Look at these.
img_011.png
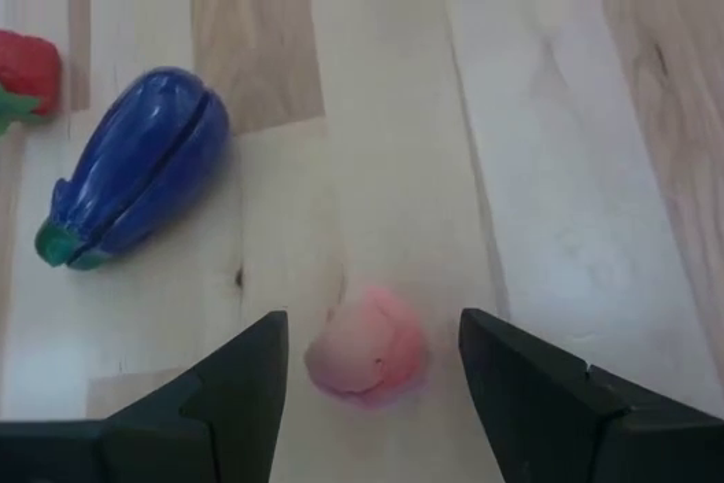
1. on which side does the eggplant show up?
left
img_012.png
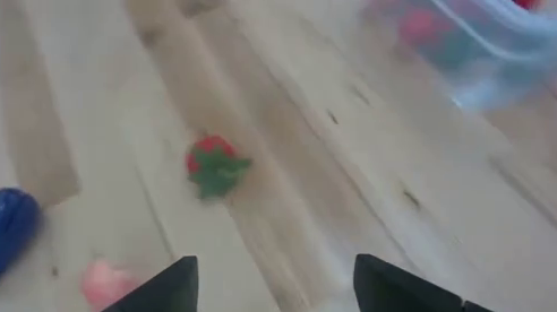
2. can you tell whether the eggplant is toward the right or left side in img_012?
left
